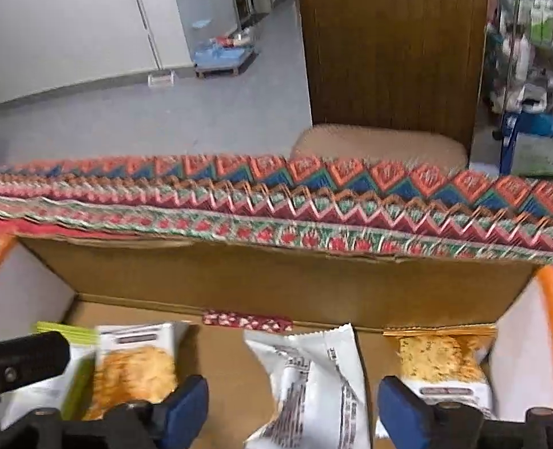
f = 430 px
Input: what is distance between the white packet at (315, 396) and the box wall at (517, 328)
[centimeters] A rough figure will do. Tell me briefly.
Output: Roughly 11 centimeters in a straight line.
Input: Depth reading at the box wall at (517, 328), in centimeters? A rough figure will do. Answer in a sentence.
Output: I'd say 18 centimeters.
Input: What's the straight distance from the spot at (79, 135) over to the spot at (266, 215), in centimeters? A rough figure will do. Answer in a sentence.
Output: My estimate is 233 centimeters.
Input: Find which of the spot at (79, 135) and the white packet at (315, 396) lies farther from the camera. Answer in a sentence.
Output: The spot at (79, 135) lies farther out.
Input: In this picture, how far from the camera is the spot at (23, 281), in centimeters? A rough figure will do. Tell me briefly.
Output: Roughly 25 centimeters from the viewpoint.
Input: How far away does the spot at (523, 243) sit from the point where this was shot, in centimeters? A rough figure will do. Answer in a sentence.
Output: It's roughly 27 centimeters from the lens.
